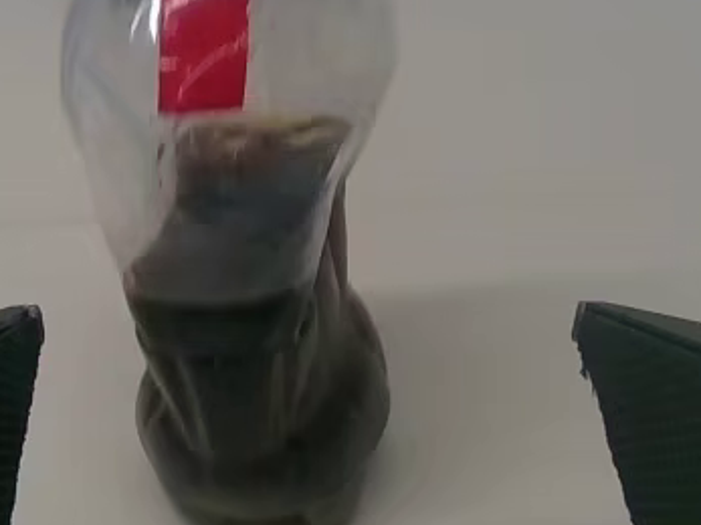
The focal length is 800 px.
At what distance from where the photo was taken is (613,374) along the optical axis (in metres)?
0.098

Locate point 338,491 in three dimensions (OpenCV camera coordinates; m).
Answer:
(-0.003, 0.048, 0.166)

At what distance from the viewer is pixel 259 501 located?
159 millimetres

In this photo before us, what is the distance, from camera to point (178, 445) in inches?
6.06

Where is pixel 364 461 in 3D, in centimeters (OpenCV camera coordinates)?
(0.3, 4.2, 17.0)

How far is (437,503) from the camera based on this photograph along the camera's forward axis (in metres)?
0.178

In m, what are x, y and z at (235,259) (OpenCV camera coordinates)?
(-0.018, -0.001, 0.121)

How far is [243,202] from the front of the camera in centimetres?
11.6

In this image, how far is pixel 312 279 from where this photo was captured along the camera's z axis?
5.28 inches

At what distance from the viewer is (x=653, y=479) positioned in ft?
0.291

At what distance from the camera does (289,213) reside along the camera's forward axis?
0.119 metres

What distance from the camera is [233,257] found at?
12.0 cm

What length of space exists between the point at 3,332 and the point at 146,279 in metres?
0.041

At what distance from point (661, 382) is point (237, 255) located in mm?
61
